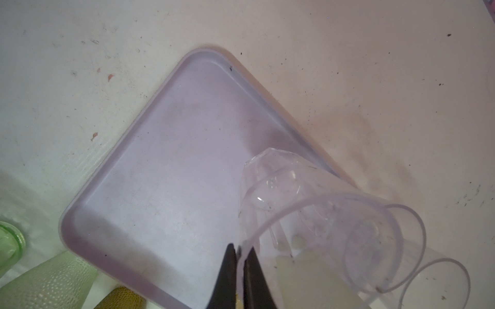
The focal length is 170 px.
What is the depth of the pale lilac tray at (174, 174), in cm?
20.0
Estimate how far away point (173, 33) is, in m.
0.188
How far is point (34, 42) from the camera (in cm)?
17.3
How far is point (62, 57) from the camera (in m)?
0.178
